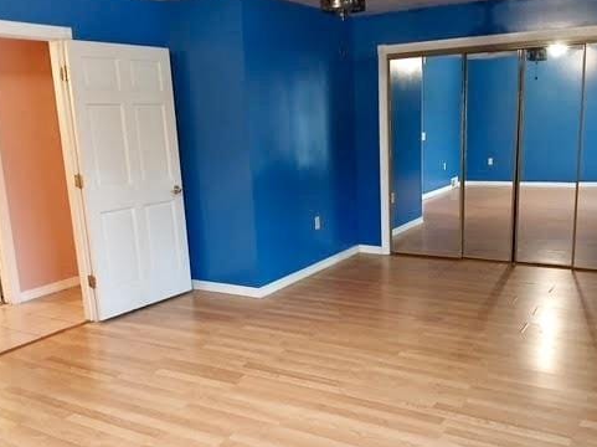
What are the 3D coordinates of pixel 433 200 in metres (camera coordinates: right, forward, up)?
(1.61, 6.74, 0.27)

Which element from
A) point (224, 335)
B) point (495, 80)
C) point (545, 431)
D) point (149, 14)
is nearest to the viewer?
point (545, 431)

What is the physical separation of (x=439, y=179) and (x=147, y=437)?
481 centimetres

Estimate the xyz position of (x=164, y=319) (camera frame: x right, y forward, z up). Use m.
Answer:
(-1.01, 4.34, -0.73)

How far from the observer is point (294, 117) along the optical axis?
507 centimetres

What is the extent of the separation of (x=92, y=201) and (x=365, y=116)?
116 inches

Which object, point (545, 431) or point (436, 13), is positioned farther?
point (436, 13)

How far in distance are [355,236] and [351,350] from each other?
2.76 metres

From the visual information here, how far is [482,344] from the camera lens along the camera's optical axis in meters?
3.52

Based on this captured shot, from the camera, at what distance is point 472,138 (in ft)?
19.9

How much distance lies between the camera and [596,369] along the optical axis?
3.07 meters

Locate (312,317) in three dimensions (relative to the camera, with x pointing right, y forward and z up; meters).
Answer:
(0.10, 4.22, -0.70)

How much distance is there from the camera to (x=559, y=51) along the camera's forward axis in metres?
5.16

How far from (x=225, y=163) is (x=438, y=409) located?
8.91 ft

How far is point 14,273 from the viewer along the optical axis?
4.97 metres

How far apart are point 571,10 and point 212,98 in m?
3.09

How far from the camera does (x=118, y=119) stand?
434 cm

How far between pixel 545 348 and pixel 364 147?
10.4 feet

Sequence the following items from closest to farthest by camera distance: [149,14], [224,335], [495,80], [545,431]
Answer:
[545,431] < [224,335] < [149,14] < [495,80]

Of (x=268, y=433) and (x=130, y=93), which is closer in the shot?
(x=268, y=433)

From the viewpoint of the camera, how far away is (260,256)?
15.5 feet

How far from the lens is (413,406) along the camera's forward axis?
2792mm

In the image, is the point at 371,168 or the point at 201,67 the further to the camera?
the point at 371,168
